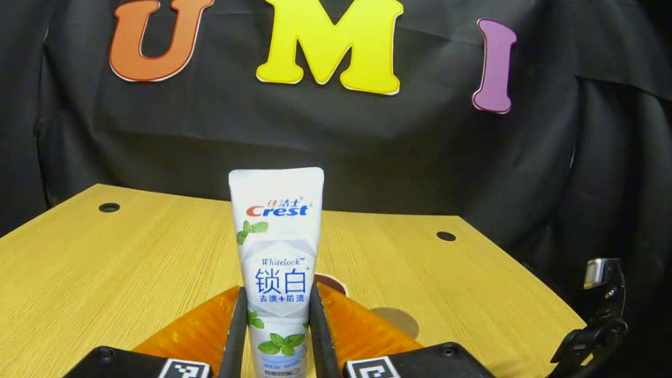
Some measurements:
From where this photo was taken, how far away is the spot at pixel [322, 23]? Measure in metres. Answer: 0.546
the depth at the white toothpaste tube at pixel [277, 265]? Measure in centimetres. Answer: 11.9
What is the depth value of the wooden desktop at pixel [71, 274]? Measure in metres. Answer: 0.256
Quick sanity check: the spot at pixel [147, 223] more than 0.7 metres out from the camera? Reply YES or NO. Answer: NO.
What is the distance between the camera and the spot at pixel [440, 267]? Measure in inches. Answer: 19.1
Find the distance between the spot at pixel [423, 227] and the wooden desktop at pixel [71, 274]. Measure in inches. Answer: 28.2
